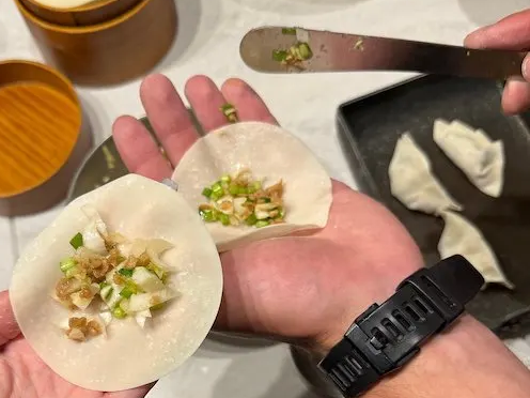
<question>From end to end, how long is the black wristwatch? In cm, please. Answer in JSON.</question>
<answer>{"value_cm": 7.3}</answer>
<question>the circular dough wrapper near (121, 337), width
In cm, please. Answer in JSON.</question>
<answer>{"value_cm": 8.8}</answer>
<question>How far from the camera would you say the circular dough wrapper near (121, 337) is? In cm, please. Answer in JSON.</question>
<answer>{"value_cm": 40.0}</answer>
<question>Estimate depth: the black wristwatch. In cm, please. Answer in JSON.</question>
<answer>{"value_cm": 38.4}</answer>
